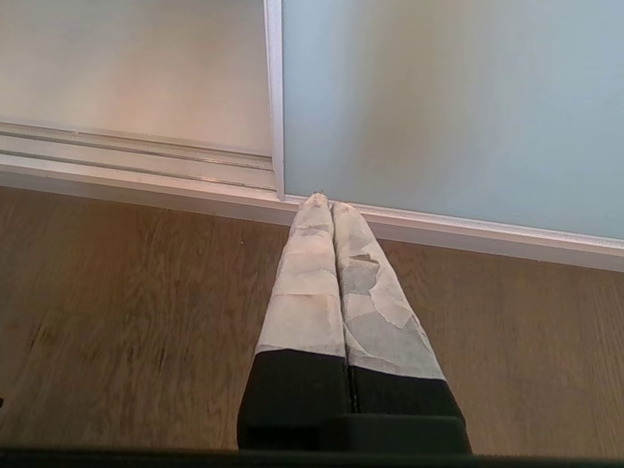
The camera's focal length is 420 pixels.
Operator: How far does the surface at column 403, row 82 lie from the point of view of this shot?
Robot: 481 mm
Operator: Is it more than 2000 mm from the camera to the surface at column 170, row 43? Yes or no?
Robot: no
Operator: Taking depth into account, what's the distance between the surface at column 282, row 86 and the surface at column 484, row 338?
Robot: 534 mm
Operator: Which is nearer to us in this shot, the surface at column 155, row 81 or the surface at column 620, row 185?
Robot: the surface at column 620, row 185
Operator: what is distance of the surface at column 282, row 86 to the camera
Robot: 505 mm
Operator: depth of the surface at column 484, row 338
Robot: 729 mm
Operator: What is the direct line distance between the surface at column 170, row 43 and the surface at column 620, row 185?
Robot: 853 mm
Operator: Where along the depth axis is the surface at column 28, row 361, counting from the camera?
Robot: 657 mm
